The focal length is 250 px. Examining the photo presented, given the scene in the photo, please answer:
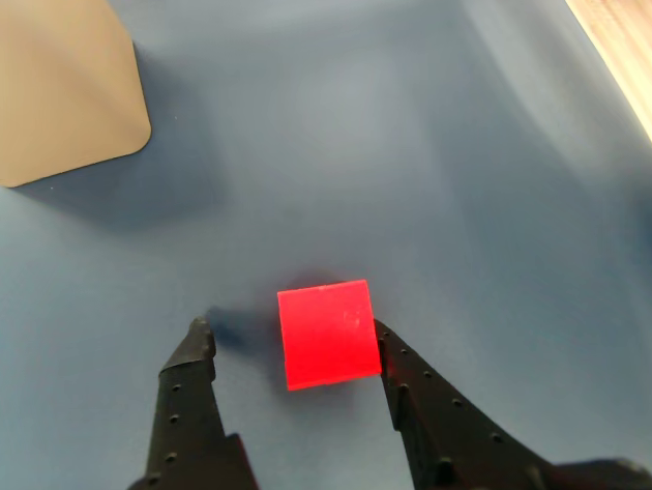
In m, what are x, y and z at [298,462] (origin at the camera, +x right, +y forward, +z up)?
(-0.014, 0.125, -0.108)

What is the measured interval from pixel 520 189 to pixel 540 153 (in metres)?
0.030

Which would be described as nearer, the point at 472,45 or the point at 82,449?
the point at 82,449

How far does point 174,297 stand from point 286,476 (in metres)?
0.104

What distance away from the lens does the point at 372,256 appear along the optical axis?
143mm

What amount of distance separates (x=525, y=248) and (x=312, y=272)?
12.6 centimetres

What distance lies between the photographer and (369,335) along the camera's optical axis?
10.3cm

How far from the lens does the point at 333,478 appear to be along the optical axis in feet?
0.412

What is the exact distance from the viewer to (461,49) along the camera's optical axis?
169mm

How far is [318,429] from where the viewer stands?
0.128 metres

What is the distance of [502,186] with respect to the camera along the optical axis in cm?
15.7

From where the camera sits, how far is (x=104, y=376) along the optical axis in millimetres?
122

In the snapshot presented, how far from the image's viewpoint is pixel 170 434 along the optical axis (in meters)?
0.065

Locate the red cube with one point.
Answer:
(329,334)

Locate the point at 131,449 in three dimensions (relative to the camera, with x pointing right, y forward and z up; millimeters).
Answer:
(-94, 119, -99)

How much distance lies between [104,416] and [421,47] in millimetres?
276
